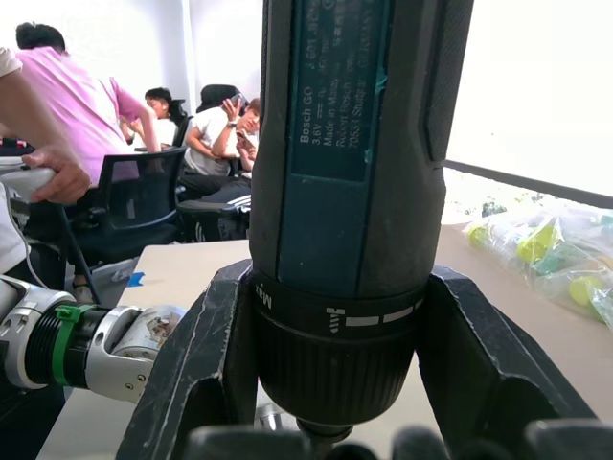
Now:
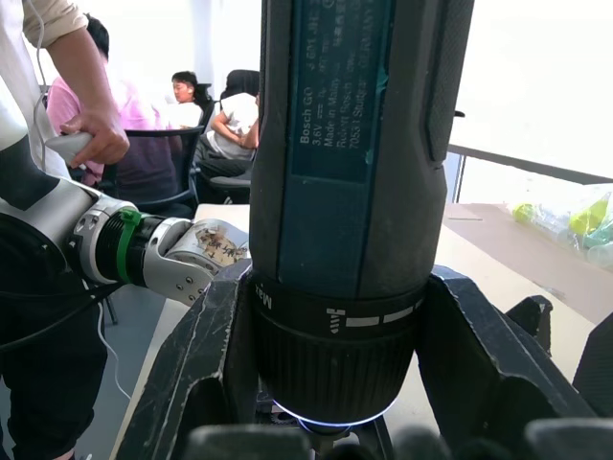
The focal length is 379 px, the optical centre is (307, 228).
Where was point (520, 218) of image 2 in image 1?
[474, 242]
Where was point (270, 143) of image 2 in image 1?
on the gripper
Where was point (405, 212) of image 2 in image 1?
on the gripper
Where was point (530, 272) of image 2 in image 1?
hidden
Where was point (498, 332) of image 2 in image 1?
on the gripper
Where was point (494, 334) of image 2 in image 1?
on the gripper
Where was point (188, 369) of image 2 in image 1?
on the gripper
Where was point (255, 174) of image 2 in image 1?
on the gripper
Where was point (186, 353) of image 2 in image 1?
on the gripper
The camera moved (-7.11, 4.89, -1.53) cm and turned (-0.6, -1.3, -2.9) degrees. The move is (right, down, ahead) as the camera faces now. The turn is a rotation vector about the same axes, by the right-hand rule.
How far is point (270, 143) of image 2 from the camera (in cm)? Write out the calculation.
In image 1: it moves with the camera, so can't triangulate
Depth by eye ≈ 6.4 cm
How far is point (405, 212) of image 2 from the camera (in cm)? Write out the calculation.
In image 1: it moves with the camera, so can't triangulate
Depth by eye ≈ 6.4 cm
